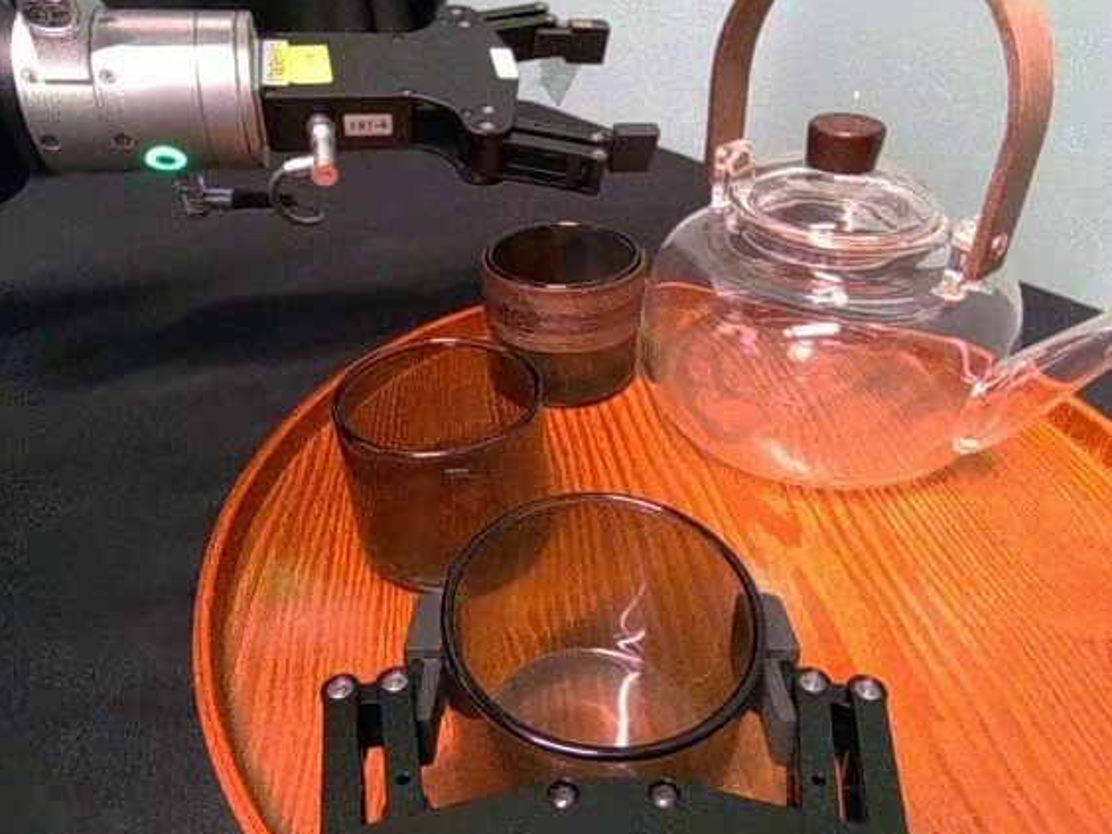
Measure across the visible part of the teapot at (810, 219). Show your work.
Real span ≈ 13.9 cm
Endpoints: (650, 274), (1042, 140)
Apparent span = √((1042 - 650)² + (274 - 140)²) = 414 px
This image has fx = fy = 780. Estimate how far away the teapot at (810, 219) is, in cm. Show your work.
Depth = focal length × real span / apparent span = 780 × 13.9 / 414 = 26.2 cm
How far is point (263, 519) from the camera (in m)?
0.29
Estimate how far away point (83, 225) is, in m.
0.55
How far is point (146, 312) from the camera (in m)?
0.44
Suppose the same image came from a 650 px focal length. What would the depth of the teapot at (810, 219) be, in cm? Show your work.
Depth = focal length × real span / apparent span = 650 × 13.9 / 414 = 21.8 cm
